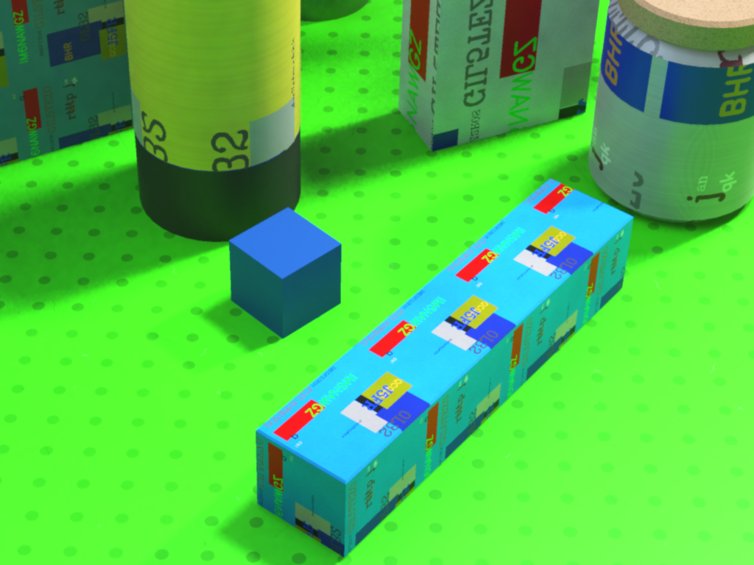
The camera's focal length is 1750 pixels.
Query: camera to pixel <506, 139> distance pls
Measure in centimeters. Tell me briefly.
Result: It's roughly 86.6 centimetres from the lens.
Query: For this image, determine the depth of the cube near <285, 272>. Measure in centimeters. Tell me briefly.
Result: The depth is 73.2 centimetres.
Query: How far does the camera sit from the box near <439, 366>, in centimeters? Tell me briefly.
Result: I'd estimate 68.0 centimetres.
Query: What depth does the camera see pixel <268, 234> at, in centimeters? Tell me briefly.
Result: 75.1 centimetres from the camera.
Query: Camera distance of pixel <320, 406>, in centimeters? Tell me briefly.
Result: Pixel <320, 406> sits about 66.2 centimetres away.
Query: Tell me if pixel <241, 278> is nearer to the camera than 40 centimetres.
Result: no
